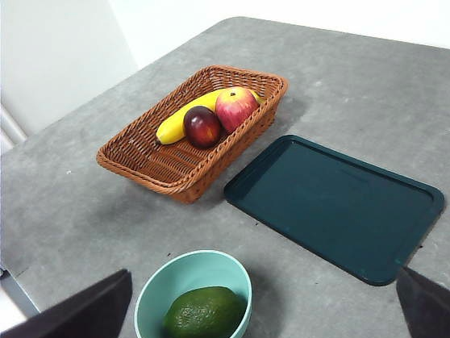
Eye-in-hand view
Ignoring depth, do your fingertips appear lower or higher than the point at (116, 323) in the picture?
The fingertips are higher in the picture.
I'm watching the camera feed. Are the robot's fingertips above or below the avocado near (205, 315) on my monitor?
In the photo, the robot's fingertips are above the avocado near (205, 315).
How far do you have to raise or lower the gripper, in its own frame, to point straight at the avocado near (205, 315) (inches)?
In the gripper's frame, the vertical correction needed to align with the avocado near (205, 315) is 6.6 inches down.
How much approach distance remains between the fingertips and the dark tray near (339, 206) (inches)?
Close to 13.2 inches.
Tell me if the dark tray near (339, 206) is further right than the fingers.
yes
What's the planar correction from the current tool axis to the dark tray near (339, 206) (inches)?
To center the dark tray near (339, 206) on the tool axis, the gripper moves 3.9 inches to the right and 4.7 inches down.
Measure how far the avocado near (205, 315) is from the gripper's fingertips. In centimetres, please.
About 25.3 centimetres.
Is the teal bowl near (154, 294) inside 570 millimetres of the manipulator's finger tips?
yes
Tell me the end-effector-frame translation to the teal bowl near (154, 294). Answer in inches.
It's 4.6 inches to the left, 6.6 inches down and 8.5 inches forward.
